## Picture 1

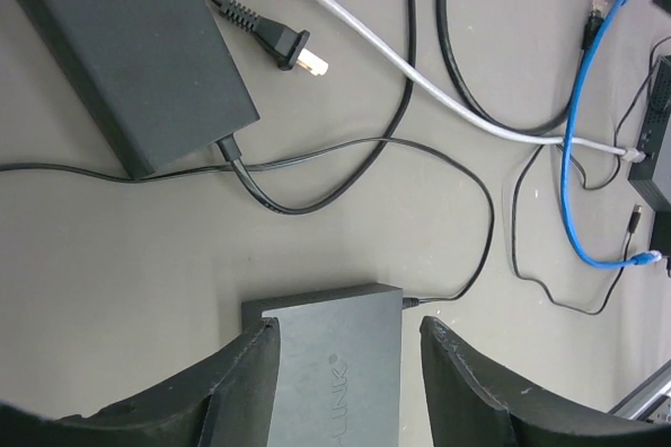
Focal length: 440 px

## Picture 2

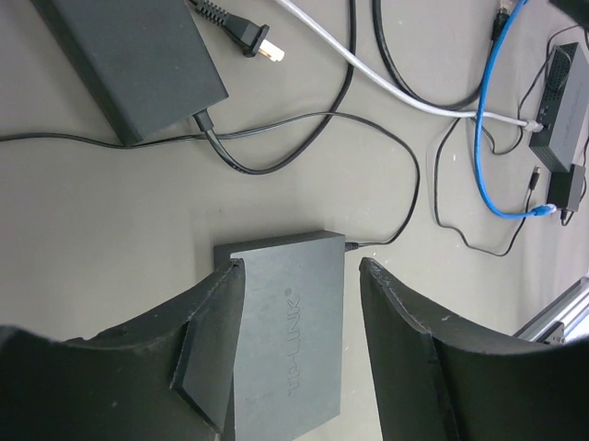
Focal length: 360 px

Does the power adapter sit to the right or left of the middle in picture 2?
left

